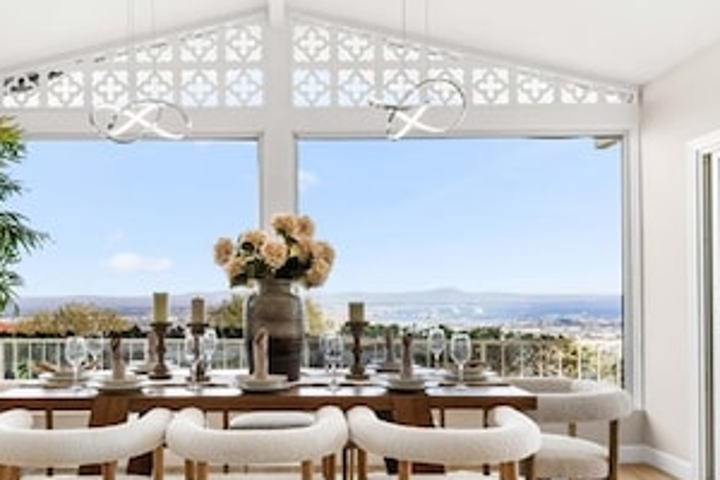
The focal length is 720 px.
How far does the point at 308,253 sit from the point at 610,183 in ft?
10.0

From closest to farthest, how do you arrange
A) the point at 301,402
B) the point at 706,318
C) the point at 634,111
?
the point at 301,402 → the point at 706,318 → the point at 634,111

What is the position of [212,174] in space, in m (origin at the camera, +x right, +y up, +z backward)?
(-1.09, 0.47, -5.18)

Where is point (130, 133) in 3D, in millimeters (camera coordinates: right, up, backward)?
(-1180, 537, -3621)

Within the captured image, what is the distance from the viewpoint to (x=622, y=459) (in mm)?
5026

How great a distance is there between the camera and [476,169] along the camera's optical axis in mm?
5902

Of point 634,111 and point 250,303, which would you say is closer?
point 250,303

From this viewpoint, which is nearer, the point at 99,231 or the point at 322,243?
the point at 322,243

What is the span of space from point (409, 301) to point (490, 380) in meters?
2.38

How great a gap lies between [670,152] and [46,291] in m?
4.32

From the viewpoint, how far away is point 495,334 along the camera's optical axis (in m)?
5.46

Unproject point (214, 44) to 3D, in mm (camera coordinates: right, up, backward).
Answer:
(-1028, 1342, -5044)

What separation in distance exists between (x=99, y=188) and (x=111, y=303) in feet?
3.83

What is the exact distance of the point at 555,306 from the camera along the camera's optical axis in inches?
217

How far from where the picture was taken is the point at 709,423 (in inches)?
174

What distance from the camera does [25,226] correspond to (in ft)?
14.6

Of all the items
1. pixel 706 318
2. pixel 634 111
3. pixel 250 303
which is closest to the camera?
pixel 250 303

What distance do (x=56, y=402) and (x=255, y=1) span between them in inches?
127

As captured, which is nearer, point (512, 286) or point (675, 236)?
point (675, 236)

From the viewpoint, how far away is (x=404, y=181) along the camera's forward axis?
230 inches

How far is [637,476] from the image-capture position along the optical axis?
4632 millimetres

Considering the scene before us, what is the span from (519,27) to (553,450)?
278 centimetres

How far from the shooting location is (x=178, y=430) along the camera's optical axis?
2.10m
